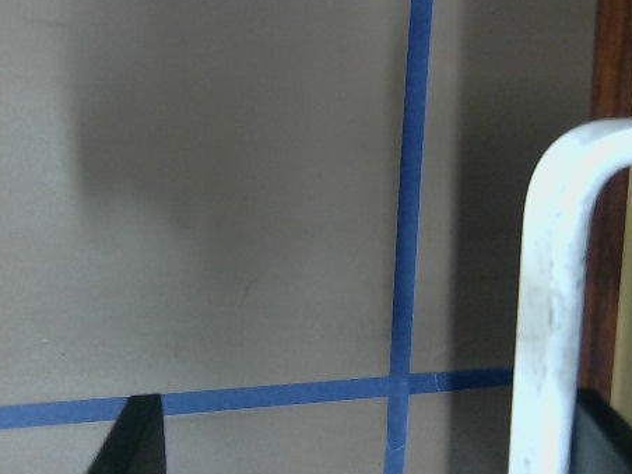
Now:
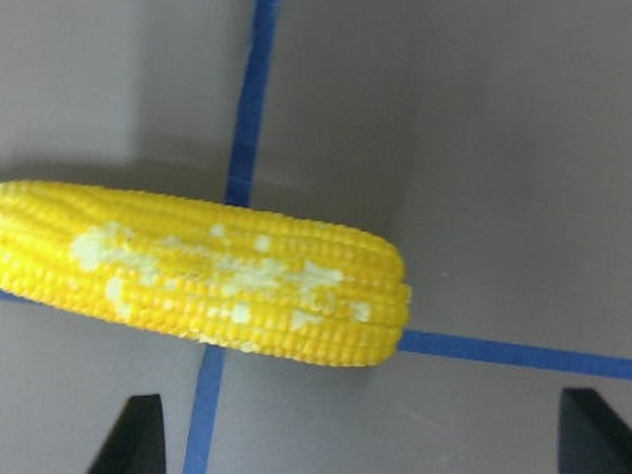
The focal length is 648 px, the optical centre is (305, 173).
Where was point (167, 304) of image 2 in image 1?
out of view
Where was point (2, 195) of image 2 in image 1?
out of view
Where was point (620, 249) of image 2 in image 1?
[235, 278]
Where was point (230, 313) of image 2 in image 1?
out of view
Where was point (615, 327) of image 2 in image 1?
[250, 357]
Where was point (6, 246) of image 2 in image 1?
out of view
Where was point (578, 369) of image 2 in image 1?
[220, 406]
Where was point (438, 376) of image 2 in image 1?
[67, 445]
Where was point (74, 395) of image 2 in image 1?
out of view
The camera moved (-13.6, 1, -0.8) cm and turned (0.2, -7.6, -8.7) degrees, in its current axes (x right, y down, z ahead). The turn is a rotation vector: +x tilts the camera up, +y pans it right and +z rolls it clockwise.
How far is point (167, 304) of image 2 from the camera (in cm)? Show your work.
Same point in image 1: out of view, so can't triangulate
Estimated depth ≈ 21.9 cm
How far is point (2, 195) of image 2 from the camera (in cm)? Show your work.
Same point in image 1: out of view, so can't triangulate
Estimated depth ≈ 22.4 cm
